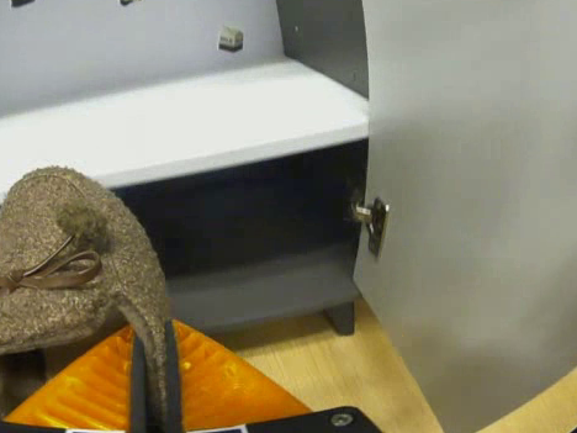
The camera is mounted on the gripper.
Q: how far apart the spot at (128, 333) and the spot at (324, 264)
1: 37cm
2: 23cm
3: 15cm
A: 1
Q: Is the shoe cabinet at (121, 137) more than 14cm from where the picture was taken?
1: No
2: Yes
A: 2
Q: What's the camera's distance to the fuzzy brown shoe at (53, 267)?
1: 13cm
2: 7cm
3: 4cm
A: 1
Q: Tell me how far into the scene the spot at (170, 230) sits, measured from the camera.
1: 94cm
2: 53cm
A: 2
